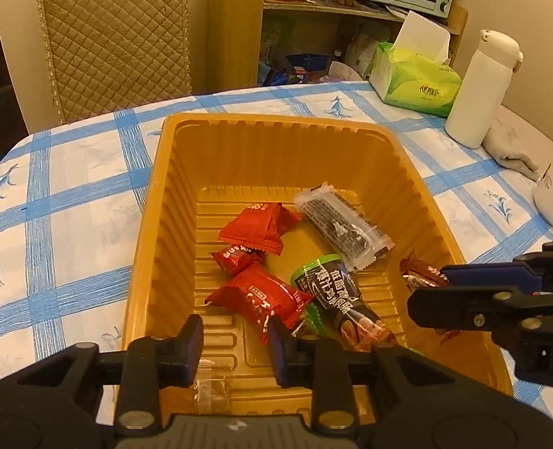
> i need the depth for the spot at x=49, y=149
33.2 centimetres
> What is the depth separation between the spot at x=446, y=86 and the spot at x=59, y=24, the farther of the two?
18.3 centimetres
> Determine whether the spot at x=71, y=91 or the spot at x=349, y=57 is closer to the camera.
the spot at x=71, y=91
> Say the depth of the spot at x=120, y=58.
82.6 centimetres
> How far from the camera would you say the spot at x=300, y=105 is?
45.3 centimetres
